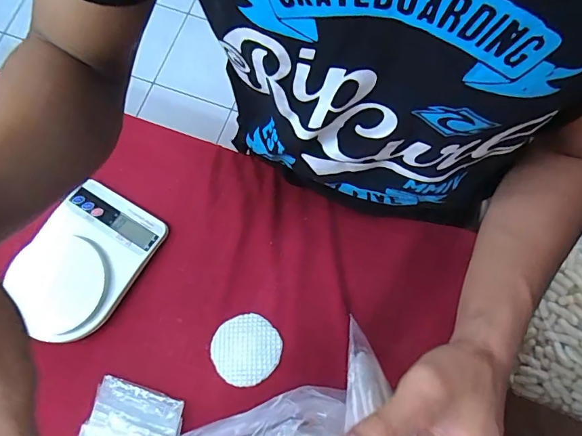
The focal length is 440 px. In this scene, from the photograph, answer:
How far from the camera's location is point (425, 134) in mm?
284

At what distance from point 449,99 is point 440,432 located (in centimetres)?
18.0

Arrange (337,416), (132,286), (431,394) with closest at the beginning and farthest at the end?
(431,394)
(337,416)
(132,286)

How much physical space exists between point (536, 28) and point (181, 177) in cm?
45.4

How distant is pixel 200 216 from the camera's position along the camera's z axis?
1.848ft

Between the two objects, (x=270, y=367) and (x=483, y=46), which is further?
(x=270, y=367)

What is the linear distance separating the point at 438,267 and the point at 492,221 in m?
0.153

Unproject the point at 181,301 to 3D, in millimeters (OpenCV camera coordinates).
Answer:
(-132, 101, 537)

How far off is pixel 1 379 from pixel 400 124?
0.245 m

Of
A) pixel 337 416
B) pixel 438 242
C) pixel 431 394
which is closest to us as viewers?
pixel 431 394

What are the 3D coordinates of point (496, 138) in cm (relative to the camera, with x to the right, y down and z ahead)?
(13.6, -5.3, 28.2)

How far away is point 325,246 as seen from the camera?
21.05 inches

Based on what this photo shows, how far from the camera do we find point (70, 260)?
53.3 cm

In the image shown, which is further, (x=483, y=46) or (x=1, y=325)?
(x=483, y=46)

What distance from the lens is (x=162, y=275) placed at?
549 millimetres

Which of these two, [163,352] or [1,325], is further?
[163,352]

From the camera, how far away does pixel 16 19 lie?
176.4 cm

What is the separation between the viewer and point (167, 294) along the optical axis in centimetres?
54.1

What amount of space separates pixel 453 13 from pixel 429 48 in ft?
0.074

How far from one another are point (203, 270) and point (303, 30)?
363 millimetres

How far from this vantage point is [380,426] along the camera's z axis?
0.662ft

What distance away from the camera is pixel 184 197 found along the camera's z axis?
567 mm

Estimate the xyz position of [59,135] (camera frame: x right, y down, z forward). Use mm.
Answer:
(-146, -53, 288)
